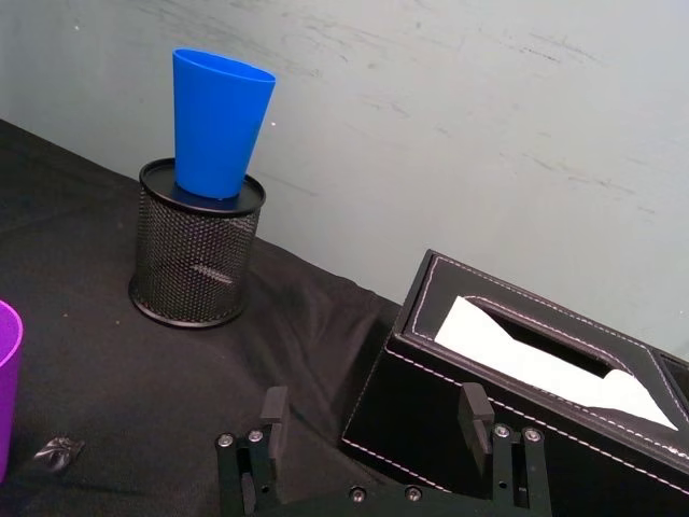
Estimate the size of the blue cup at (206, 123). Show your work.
Actual size ≈ 9.5 cm
Edges: (185, 190), (227, 58)
Size in the image = √((227 − 185)² + (190 − 58)²) = 139 px
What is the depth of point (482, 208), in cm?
65.6
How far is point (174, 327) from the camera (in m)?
0.303
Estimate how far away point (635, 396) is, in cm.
23.4
